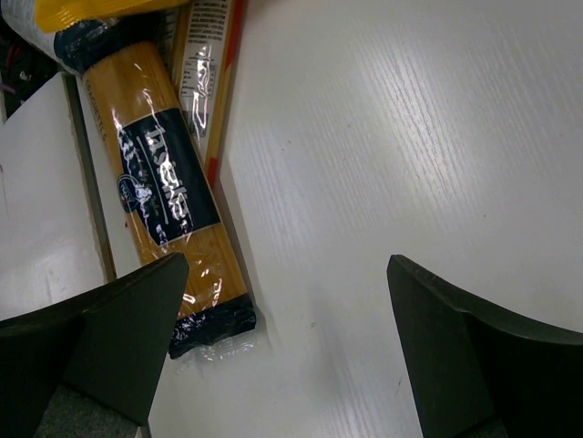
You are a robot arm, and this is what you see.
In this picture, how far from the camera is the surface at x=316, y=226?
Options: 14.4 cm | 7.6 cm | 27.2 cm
27.2 cm

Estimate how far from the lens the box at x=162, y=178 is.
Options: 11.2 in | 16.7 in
11.2 in

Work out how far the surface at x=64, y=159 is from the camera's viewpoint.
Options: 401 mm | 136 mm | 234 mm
401 mm

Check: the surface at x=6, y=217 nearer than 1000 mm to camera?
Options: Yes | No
Yes

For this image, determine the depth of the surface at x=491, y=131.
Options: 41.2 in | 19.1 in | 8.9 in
8.9 in

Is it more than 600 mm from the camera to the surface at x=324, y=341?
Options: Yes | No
No

